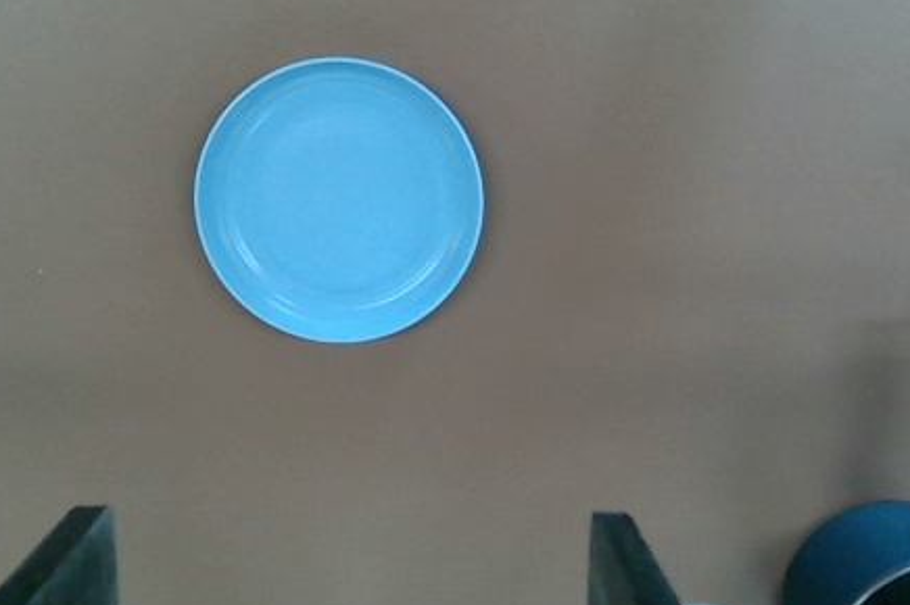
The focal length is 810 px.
Input: The blue plate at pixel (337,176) closer than 20 cm to the fingertips?
Output: no
